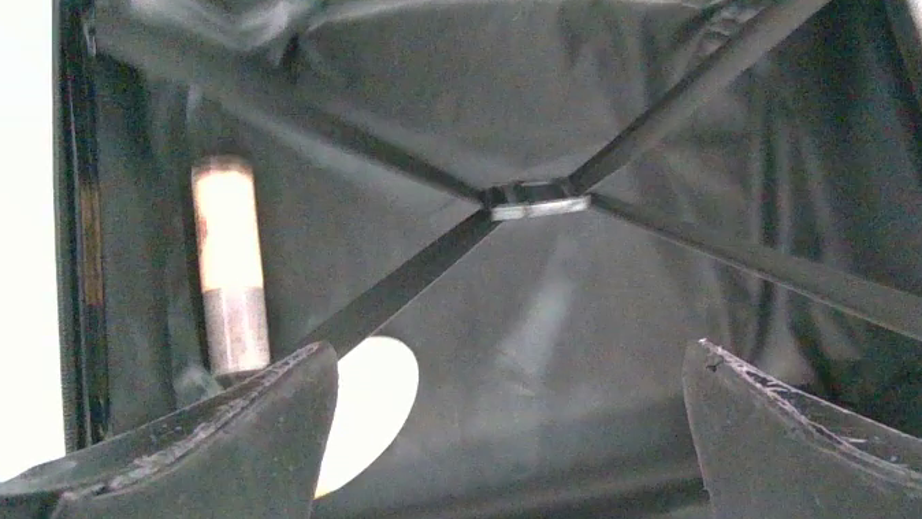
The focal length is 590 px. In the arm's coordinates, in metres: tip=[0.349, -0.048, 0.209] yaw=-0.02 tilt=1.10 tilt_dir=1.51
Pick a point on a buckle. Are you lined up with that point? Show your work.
Buckle: at (535, 203)
Spot straight below the gripper: (486, 385)
Error right in the image ≈ 0.019 m
Error up in the image ≈ 0.077 m
Image right, in the arm's axes = (cos(yaw), sin(yaw)) = (cos(-0.02), sin(-0.02)) = (1.000, -0.020)
Image up, in the arm's axes = (-sin(yaw), cos(yaw)) = (0.020, 1.000)
Move = error right × image right + error up × image up = 0.019 × (1.000, -0.020) + 0.077 × (0.020, 1.000) = (0.021, 0.077) m
Target = tip + move = (0.349, -0.048) + (0.021, 0.077) = (0.370, 0.029) m
Length of the move = √(0.021² + 0.077²) = 0.080 m
Lined up (within 0.02 m)? 0.080 ≥ 0.02, so no
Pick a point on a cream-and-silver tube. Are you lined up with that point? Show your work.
Cream-and-silver tube: at (231, 288)
Spot straight below the gripper: (486, 385)
Error right in the image ≈ -0.138 m
Error up in the image ≈ 0.051 m
Image right, in the arm's axes = (cos(yaw), sin(yaw)) = (cos(-0.02), sin(-0.02)) = (1.000, -0.020)
Image up, in the arm's axes = (-sin(yaw), cos(yaw)) = (0.020, 1.000)
Move = error right × image right + error up × image up = -0.138 × (1.000, -0.020) + 0.051 × (0.020, 1.000) = (-0.137, 0.054) m
Target = tip + move = (0.349, -0.048) + (-0.137, 0.054) = (0.212, 0.006) m
Length of the move = √((-0.137)² + 0.054²) = 0.147 m
Lined up (within 0.02 m)? 0.147 ≥ 0.02, so no
